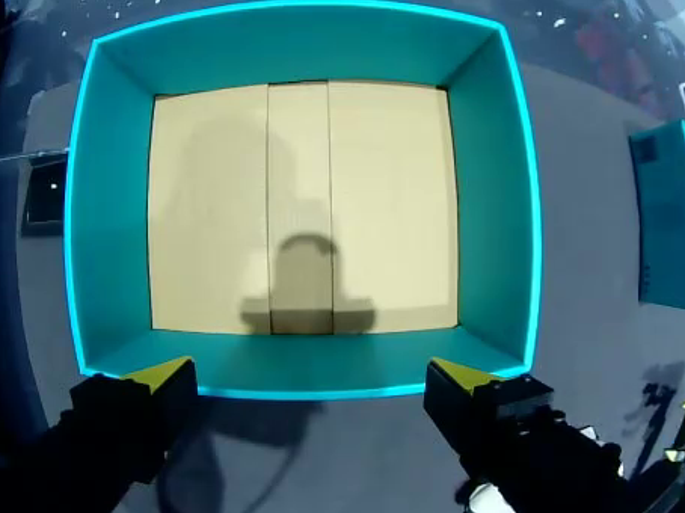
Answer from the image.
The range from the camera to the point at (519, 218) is 22.9 centimeters.
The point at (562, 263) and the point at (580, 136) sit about 20.0 centimeters from each other.
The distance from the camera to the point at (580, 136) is 36.3 centimeters.
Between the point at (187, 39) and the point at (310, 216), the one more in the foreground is the point at (187, 39).
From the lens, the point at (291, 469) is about 34.5 centimeters away.
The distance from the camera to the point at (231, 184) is 32.0 centimeters.
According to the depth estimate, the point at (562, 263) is 36.6 centimeters from the camera.
